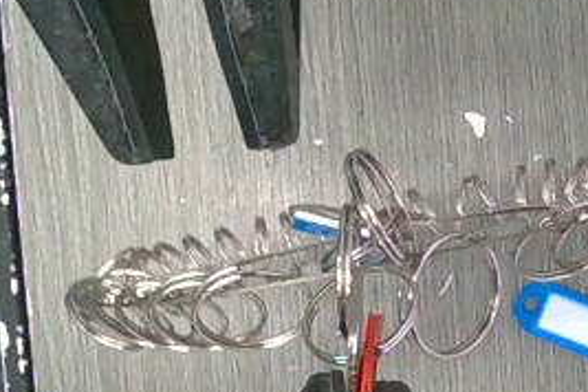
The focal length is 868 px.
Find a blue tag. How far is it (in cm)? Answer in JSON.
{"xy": [571, 322], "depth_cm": 34.4}
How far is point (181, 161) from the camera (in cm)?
35.4
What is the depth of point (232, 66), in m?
0.103
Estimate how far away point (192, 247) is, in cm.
35.5
